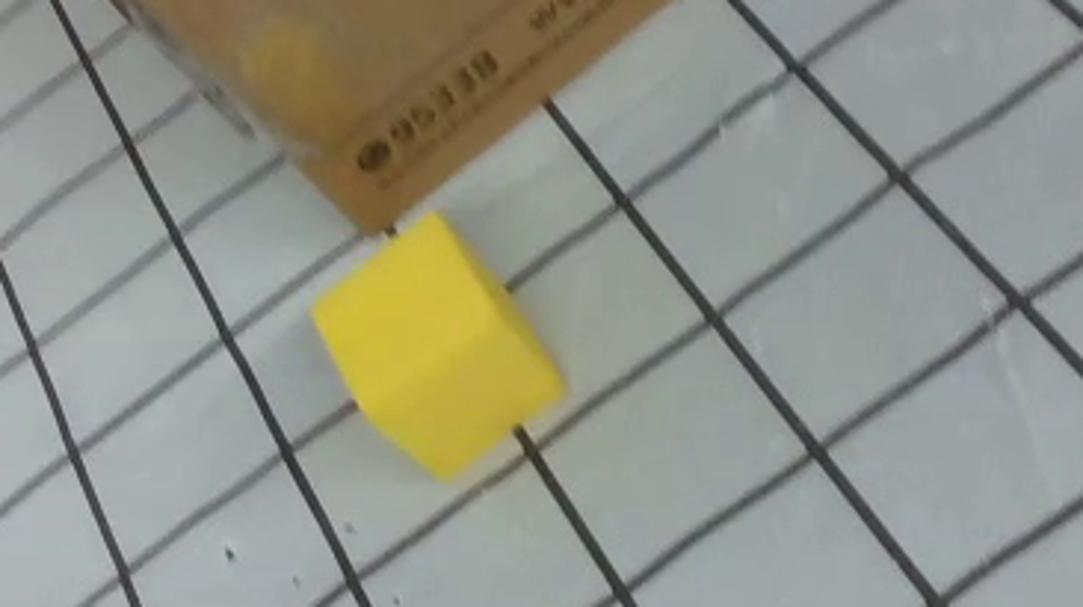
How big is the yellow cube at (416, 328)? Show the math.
Physical size ≈ 4.8 cm
Edge pixels: (367, 262), (499, 437)
Apparent size = √((499 − 367)² + (437 − 262)²) = 219 px
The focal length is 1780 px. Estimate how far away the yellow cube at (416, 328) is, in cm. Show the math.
Distance from the camera = focal length × physical size / apparent size = 1780 × 4.8 / 219 = 39.0 cm
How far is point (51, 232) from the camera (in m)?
0.489
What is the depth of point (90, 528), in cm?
43.4
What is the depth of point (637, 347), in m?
0.389
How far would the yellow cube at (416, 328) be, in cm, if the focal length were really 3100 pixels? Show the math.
Distance from the camera = focal length × physical size / apparent size = 3100 × 4.8 / 219 = 67.9 cm
